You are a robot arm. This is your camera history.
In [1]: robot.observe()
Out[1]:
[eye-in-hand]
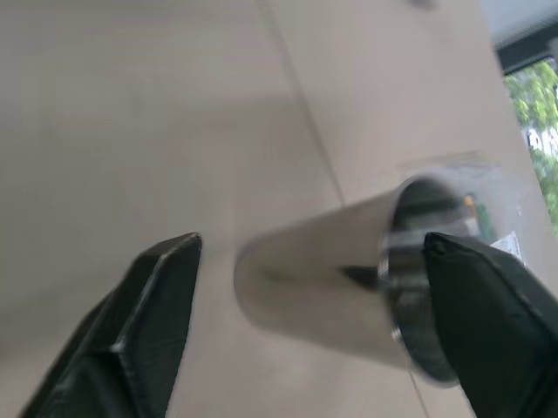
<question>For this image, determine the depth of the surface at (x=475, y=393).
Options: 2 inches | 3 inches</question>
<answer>3 inches</answer>
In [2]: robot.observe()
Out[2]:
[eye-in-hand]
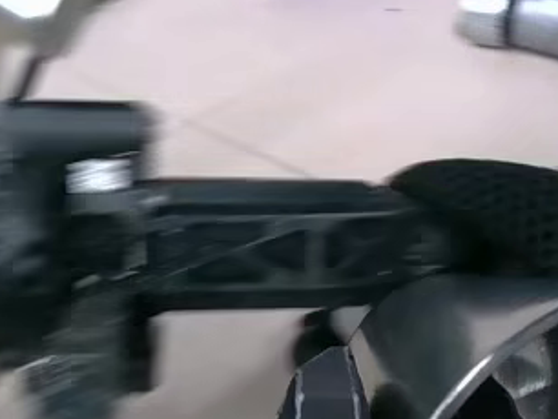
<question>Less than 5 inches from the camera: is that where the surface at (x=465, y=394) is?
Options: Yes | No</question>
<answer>Yes</answer>
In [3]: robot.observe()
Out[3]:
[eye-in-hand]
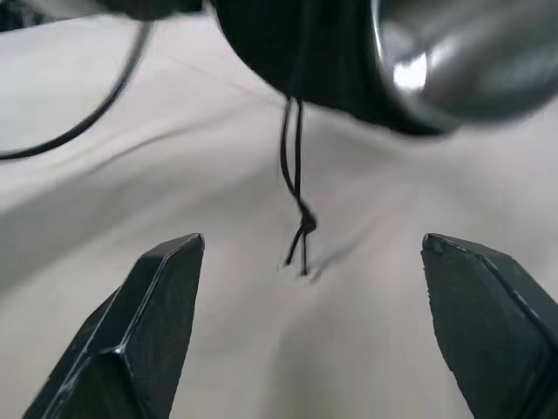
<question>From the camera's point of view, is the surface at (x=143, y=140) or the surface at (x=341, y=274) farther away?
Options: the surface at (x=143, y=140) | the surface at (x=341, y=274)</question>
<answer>the surface at (x=143, y=140)</answer>
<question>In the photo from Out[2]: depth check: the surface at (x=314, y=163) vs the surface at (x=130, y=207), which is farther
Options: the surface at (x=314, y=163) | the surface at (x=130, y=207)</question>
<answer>the surface at (x=314, y=163)</answer>
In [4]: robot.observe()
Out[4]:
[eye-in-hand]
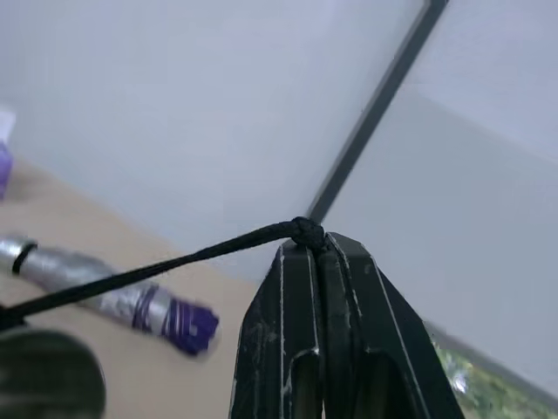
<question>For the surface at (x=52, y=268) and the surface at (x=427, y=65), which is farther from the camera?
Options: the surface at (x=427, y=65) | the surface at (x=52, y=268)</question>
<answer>the surface at (x=427, y=65)</answer>
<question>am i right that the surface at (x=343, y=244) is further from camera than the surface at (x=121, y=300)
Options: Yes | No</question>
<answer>No</answer>
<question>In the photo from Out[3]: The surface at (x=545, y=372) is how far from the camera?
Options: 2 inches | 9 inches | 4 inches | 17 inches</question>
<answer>2 inches</answer>
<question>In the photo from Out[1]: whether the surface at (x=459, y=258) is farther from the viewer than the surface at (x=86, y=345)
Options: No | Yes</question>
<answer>Yes</answer>
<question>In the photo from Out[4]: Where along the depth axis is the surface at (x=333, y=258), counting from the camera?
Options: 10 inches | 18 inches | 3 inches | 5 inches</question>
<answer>3 inches</answer>
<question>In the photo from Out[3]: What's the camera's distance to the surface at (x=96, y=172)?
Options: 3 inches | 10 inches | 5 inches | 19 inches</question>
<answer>10 inches</answer>
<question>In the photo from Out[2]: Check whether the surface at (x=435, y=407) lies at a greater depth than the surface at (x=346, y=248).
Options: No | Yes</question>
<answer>No</answer>
